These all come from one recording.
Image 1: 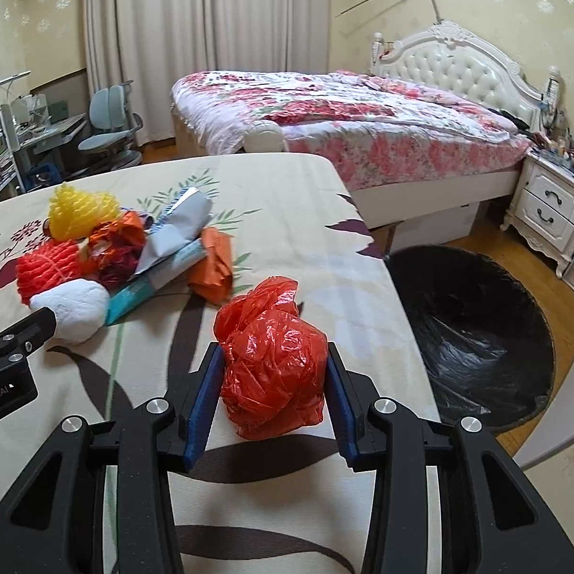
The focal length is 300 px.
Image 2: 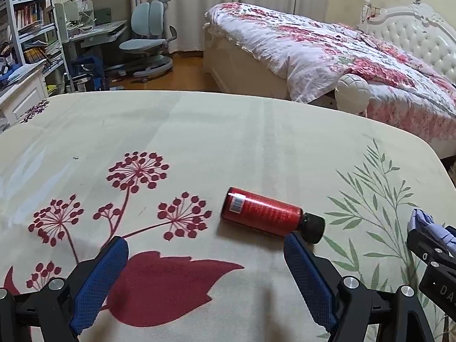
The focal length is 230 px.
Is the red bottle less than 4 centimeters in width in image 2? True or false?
True
